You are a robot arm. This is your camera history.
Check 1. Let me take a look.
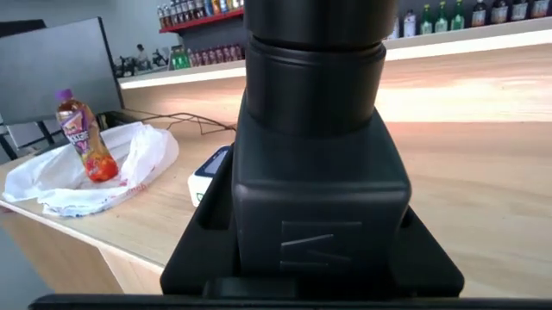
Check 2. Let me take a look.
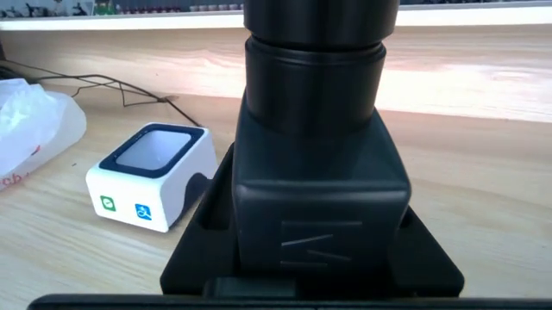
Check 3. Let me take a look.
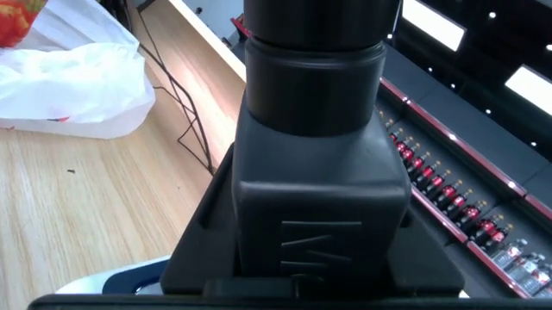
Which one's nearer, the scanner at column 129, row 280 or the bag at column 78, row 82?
the scanner
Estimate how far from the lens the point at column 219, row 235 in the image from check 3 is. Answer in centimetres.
~7.5cm
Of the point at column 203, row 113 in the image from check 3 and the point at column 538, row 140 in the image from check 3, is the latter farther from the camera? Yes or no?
yes
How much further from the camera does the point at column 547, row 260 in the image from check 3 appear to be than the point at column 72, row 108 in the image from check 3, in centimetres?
~112.5cm
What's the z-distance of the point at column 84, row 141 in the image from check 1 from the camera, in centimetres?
~61.1cm
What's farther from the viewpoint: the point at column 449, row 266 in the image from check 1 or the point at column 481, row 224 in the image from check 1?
the point at column 481, row 224 in the image from check 1
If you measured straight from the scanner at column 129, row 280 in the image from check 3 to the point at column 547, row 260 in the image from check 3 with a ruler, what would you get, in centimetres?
~192.4cm
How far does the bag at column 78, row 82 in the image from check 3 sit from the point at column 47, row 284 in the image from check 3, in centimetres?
~15.7cm
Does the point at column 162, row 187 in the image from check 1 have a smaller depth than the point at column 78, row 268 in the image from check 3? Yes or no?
no
